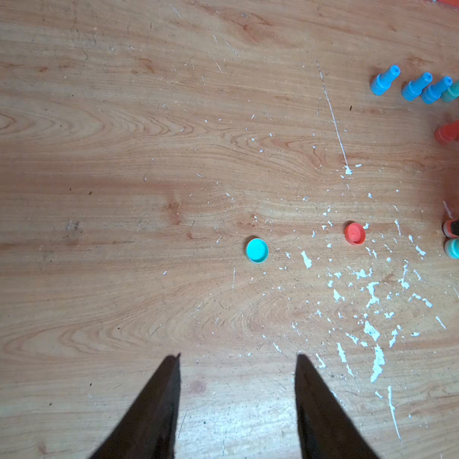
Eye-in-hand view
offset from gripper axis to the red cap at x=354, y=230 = right by 15.7 centimetres / down by 7.3 centimetres
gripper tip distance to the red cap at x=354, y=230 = 29.1 centimetres
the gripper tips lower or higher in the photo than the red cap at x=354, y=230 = lower
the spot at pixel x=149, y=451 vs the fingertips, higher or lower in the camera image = lower
